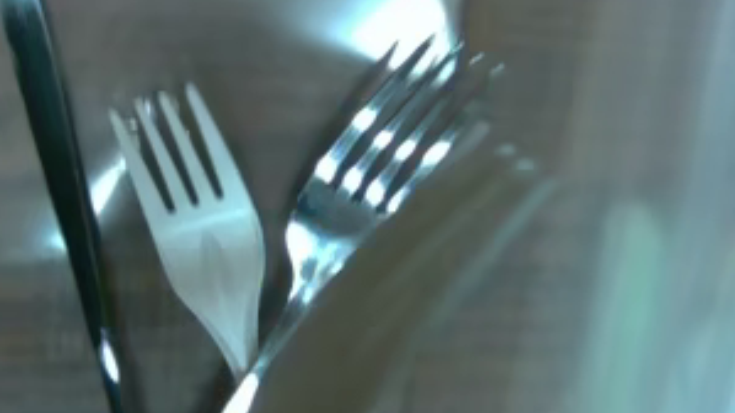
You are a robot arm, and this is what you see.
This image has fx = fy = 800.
Input: Find the depth of pixel column 97, row 411. Measure in inches. Round it.
Output: Roughly 8 in.
Input: i need the depth for pixel column 232, row 23
Measure in inches. Round it.
Output: 8 in or so.
Input: What depth would a depth sensor at the camera report for pixel column 733, row 340? Measure in inches. Round it.
Output: It's roughly 9 in from the lens.
Input: Pixel column 232, row 23 and pixel column 733, row 340: distance? Measure in inches. Round it.
Output: Roughly 6 in.
Input: what depth is pixel column 569, row 293 at
Measure in inches. Round it.
Output: 8 in or so.
Input: Is pixel column 689, row 45 less than 5 in out from the lens? True or false?
Output: False.
